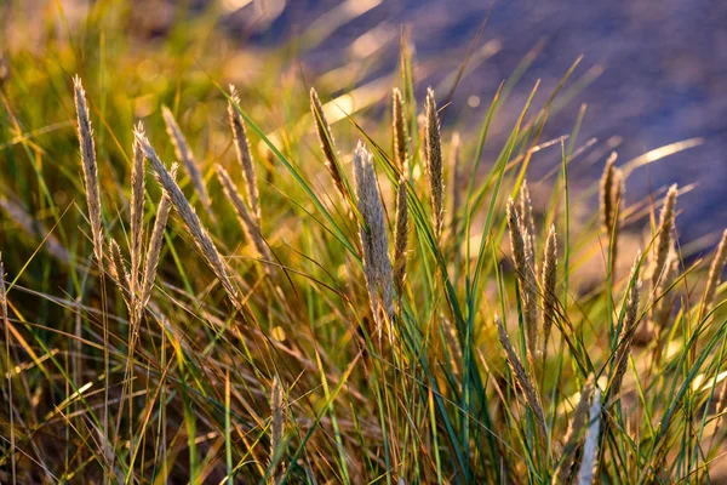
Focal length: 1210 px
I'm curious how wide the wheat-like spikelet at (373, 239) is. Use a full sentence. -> Side to side, the width of the wheat-like spikelet at (373, 239) is about 2.1 cm.
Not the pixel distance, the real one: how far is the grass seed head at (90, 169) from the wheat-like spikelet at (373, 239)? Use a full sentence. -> Measured point to point, the grass seed head at (90, 169) and the wheat-like spikelet at (373, 239) are 25.5 cm apart.
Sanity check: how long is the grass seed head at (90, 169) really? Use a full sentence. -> The maximum extent of the grass seed head at (90, 169) is roughly 15.8 cm.
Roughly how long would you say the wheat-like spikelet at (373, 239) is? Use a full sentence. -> The longest side of the wheat-like spikelet at (373, 239) is approximately 15.7 cm.
